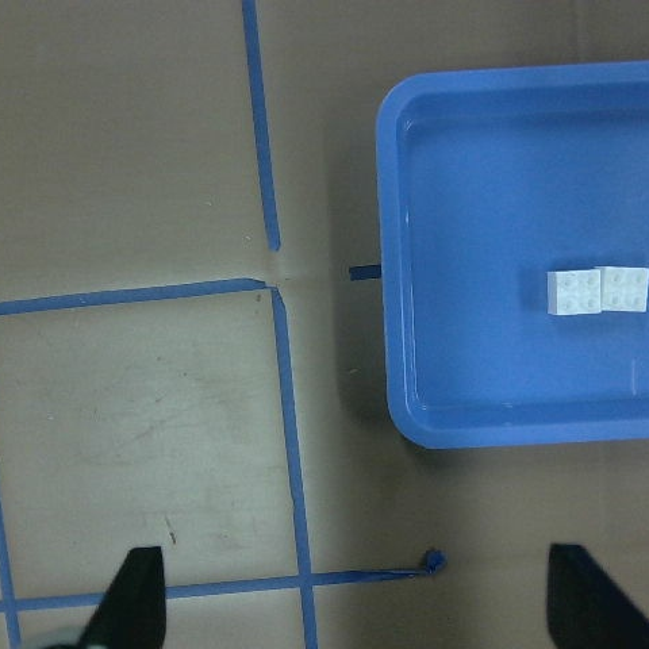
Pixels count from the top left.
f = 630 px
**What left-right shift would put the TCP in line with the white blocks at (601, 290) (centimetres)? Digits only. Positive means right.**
19.9

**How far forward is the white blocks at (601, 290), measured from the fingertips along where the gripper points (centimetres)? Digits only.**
30.2

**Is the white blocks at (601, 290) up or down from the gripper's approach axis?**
up

